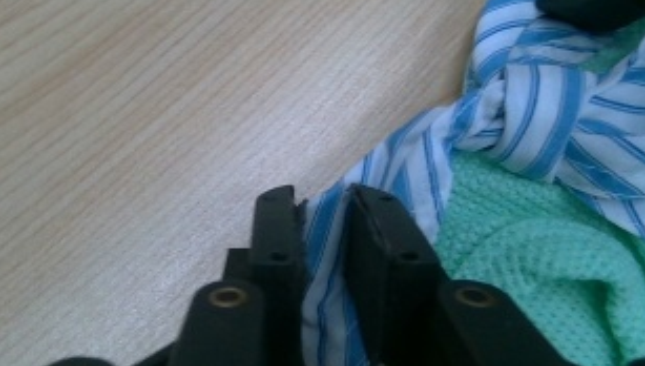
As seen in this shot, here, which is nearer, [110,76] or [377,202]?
[377,202]

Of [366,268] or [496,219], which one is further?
[496,219]

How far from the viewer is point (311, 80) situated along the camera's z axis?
0.407 ft

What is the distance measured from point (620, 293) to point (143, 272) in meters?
0.11

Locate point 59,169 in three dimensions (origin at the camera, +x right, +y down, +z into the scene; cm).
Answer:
(-6.5, -0.3, 10.7)

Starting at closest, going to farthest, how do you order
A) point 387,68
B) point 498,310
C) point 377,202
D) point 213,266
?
point 498,310
point 377,202
point 213,266
point 387,68

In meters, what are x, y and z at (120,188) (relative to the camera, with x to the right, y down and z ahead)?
(-0.050, 0.001, 0.108)

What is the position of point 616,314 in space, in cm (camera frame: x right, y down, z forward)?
(6.1, 2.7, 10.0)

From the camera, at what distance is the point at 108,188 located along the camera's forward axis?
10.8 centimetres

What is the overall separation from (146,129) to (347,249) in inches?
2.38

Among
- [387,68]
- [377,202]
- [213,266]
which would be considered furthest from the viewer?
[387,68]

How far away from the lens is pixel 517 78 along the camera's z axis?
0.347ft

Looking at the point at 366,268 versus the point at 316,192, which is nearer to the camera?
the point at 366,268

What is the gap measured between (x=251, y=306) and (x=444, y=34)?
0.10 meters

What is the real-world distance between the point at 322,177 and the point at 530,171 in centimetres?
4.8

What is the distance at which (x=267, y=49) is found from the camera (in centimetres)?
12.4

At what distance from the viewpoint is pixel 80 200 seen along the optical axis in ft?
0.35

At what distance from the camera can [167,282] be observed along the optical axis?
4.11 inches

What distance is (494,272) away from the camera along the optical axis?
3.73 inches

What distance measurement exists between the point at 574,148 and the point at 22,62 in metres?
0.14

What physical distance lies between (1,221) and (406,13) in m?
0.12

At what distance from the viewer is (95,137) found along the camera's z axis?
11.0 centimetres

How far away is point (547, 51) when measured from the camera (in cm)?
12.4
